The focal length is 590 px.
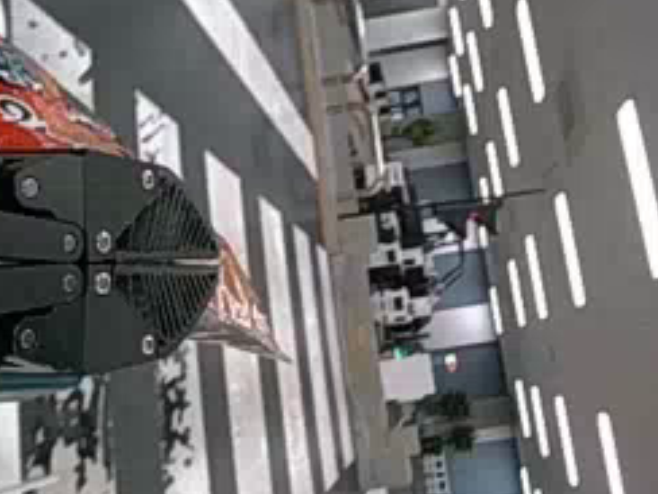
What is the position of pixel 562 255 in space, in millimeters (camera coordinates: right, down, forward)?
(2836, 97, 6811)

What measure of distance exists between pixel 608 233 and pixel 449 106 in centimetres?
1051.4

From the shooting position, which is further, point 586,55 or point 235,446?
point 586,55

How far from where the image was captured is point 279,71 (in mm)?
5657

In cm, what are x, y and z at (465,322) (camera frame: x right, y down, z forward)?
(349.0, 192.9, 1457.1)

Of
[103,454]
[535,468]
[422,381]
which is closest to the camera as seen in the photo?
[103,454]

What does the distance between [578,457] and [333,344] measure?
3860 millimetres

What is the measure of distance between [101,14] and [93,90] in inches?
15.08

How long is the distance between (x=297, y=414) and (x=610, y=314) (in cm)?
302.7

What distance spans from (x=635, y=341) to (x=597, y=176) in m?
1.49

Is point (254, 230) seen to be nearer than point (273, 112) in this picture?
Yes

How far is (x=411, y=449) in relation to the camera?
7.92 m

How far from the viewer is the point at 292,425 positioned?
4097mm

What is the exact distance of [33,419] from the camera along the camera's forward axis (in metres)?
1.67

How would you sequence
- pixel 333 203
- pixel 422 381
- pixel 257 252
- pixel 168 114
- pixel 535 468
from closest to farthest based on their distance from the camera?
pixel 168 114 < pixel 257 252 < pixel 333 203 < pixel 422 381 < pixel 535 468

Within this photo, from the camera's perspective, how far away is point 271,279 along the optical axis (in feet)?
13.78

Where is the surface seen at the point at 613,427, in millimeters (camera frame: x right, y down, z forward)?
(2870, 1830, 5539)

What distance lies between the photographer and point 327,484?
15.682 feet

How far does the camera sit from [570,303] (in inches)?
265.12

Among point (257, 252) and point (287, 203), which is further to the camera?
point (287, 203)

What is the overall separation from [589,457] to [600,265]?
2.85m

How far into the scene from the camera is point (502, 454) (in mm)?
13938

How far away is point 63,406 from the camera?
181.3 cm
